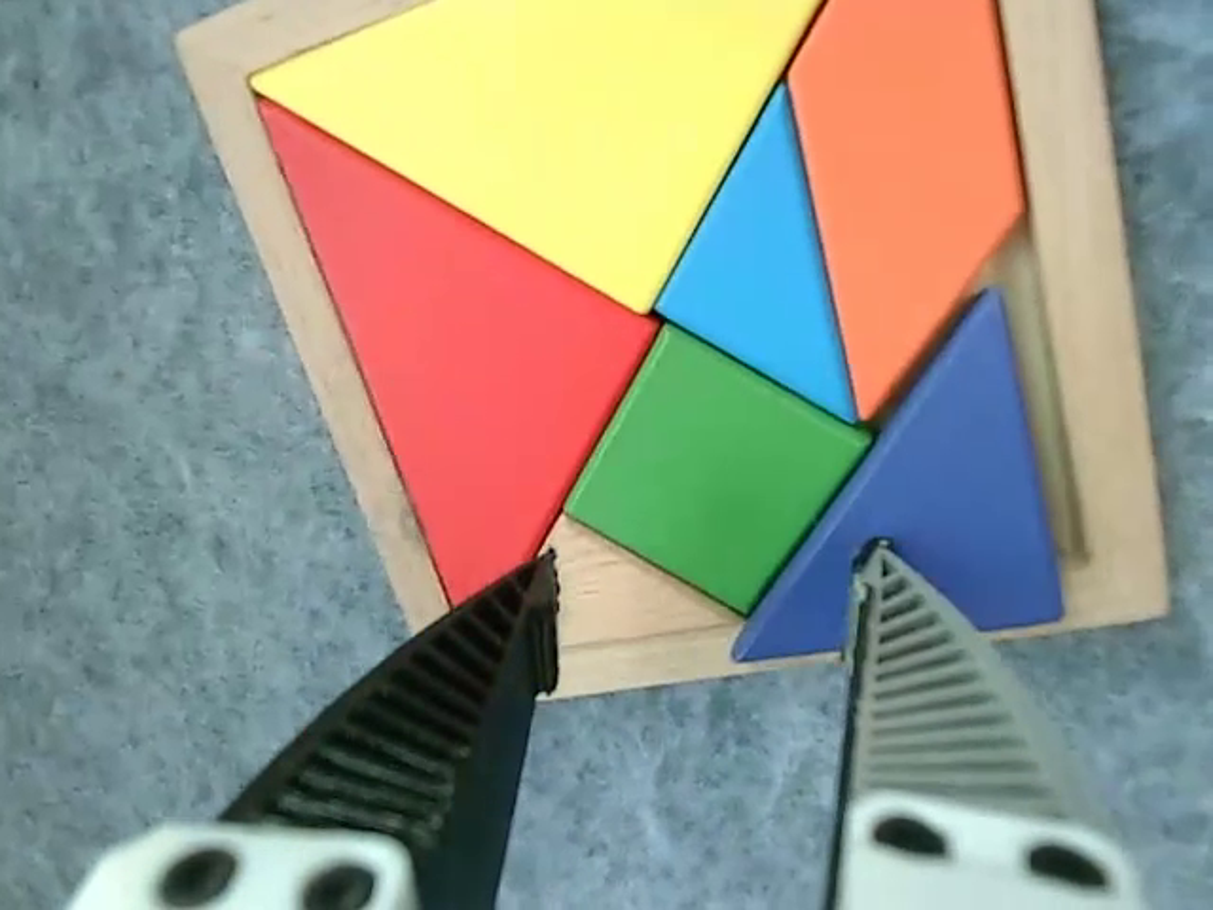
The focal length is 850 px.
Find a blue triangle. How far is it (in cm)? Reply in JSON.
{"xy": [747, 289], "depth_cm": 12.2}
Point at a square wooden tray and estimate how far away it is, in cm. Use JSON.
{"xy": [637, 630], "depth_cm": 14.7}
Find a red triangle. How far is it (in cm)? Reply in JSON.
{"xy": [499, 364], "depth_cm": 13.4}
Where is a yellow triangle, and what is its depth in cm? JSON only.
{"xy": [582, 127], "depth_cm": 11.9}
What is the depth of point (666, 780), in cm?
16.8
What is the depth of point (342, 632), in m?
0.173
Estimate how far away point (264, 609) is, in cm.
17.6
